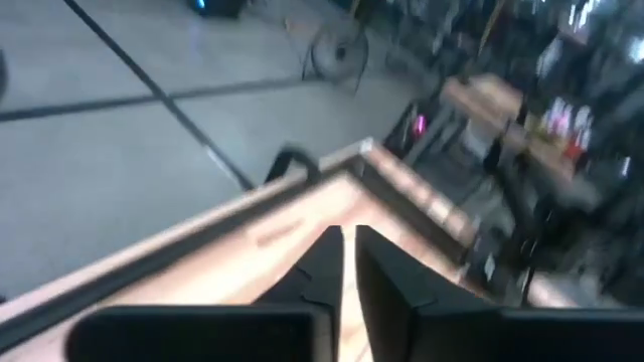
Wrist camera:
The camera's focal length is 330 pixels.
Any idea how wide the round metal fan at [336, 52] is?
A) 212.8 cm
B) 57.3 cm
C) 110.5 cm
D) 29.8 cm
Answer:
B)
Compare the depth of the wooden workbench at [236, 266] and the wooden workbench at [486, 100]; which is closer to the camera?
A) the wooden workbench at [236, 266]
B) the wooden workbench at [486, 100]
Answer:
A)
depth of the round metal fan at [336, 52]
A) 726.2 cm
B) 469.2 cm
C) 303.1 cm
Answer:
C)
